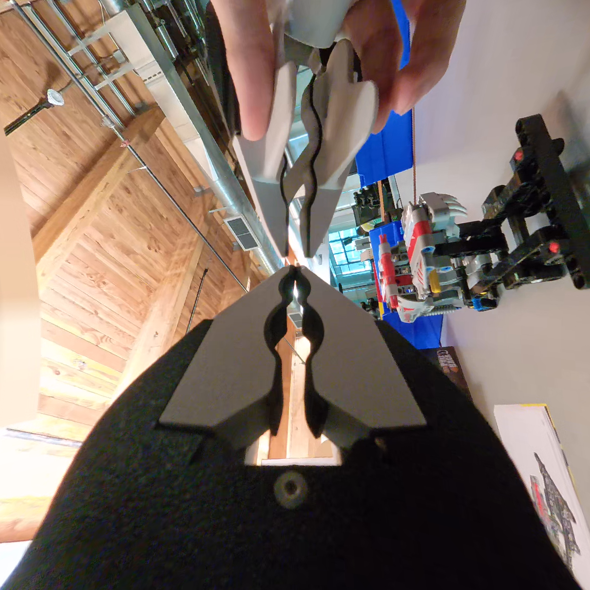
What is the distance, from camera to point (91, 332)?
103.24 inches

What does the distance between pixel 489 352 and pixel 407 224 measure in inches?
7.98

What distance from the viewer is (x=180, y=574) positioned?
40mm

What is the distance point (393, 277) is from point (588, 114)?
0.116m

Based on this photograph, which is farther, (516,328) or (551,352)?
(516,328)

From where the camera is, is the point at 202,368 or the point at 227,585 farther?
the point at 202,368

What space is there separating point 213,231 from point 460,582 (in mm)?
5156

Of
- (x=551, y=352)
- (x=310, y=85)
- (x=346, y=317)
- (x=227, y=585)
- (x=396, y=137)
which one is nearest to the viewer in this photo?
(x=227, y=585)

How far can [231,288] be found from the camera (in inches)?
193.73

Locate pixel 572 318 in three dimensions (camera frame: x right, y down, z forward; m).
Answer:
(0.148, 0.012, 0.149)

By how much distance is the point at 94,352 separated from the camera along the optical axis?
8.623ft

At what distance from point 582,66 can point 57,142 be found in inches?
143.72

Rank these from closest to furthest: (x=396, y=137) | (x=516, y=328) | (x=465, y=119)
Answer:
(x=516, y=328) → (x=465, y=119) → (x=396, y=137)

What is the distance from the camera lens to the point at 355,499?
0.159 ft

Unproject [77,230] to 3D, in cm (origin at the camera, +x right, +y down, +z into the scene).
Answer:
(-177.5, -53.2, 227.8)

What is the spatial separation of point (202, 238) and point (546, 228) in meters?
4.110

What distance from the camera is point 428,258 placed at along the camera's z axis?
155 mm

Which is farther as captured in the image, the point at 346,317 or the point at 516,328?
the point at 516,328

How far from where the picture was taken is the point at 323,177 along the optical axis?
146 millimetres

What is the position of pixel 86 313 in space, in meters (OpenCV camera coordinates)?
(-1.960, 0.170, 2.617)

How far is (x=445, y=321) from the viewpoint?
49.4 centimetres

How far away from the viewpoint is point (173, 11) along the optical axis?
395.3 cm

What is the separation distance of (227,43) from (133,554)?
0.160 metres
